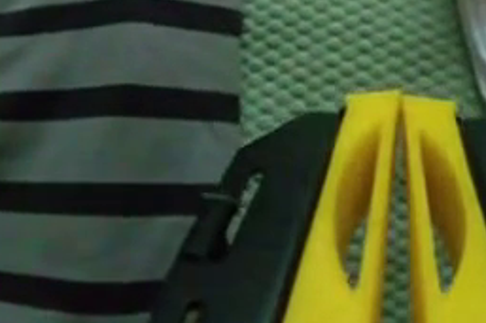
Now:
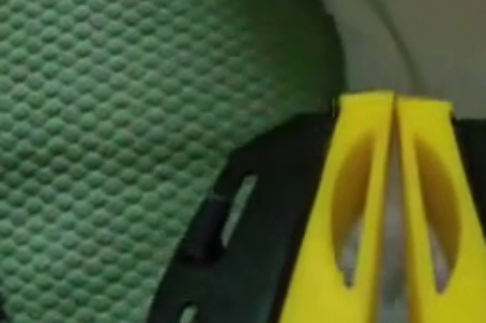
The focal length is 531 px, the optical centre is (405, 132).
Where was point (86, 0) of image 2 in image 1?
[369, 35]
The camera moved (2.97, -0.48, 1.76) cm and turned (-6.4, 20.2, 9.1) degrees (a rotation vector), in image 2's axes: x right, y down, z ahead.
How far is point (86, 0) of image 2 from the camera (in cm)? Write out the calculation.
Match in image 1: (369, 35)
Lens distortion: too large to triangulate
Depth ≈ 20.2 cm
